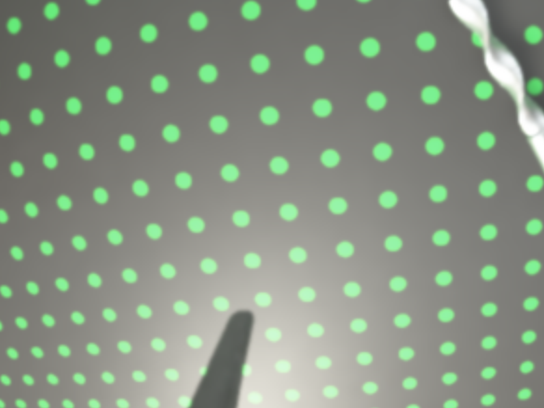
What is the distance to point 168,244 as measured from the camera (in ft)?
0.614

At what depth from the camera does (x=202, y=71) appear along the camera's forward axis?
0.160 m

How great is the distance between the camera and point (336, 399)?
208mm

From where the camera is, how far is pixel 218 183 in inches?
6.86

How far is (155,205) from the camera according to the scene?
181mm

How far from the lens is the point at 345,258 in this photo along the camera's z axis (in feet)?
0.587

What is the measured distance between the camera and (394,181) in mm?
165

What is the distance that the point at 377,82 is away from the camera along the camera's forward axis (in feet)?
0.500

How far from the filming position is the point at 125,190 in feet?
0.593
